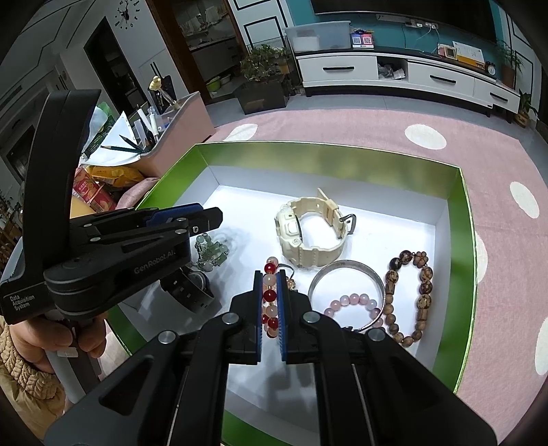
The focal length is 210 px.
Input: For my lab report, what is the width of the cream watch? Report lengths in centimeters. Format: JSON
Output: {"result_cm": 6.0}
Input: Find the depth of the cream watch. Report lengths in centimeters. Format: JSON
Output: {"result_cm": 15.8}
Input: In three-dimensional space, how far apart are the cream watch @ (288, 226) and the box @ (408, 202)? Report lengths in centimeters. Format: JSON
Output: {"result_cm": 11.0}
